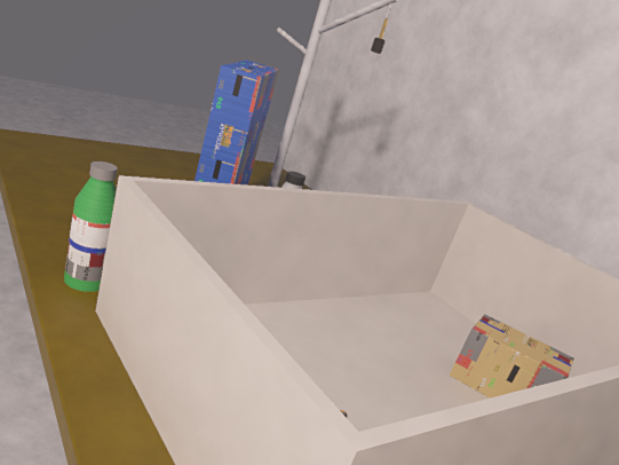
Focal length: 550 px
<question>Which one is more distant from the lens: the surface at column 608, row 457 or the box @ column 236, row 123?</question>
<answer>I think the box @ column 236, row 123.</answer>
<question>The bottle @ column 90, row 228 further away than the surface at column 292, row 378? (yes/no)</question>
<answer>Yes.</answer>
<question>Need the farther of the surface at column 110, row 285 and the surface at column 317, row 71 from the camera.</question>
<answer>The surface at column 317, row 71 is farther.</answer>
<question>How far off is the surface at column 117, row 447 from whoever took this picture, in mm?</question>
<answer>About 456 mm.</answer>
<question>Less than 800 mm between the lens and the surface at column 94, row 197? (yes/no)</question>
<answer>Yes.</answer>
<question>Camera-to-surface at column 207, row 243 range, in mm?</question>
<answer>Looks like 666 mm.</answer>
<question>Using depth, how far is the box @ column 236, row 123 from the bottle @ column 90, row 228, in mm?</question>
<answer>Somewhere around 264 mm.</answer>
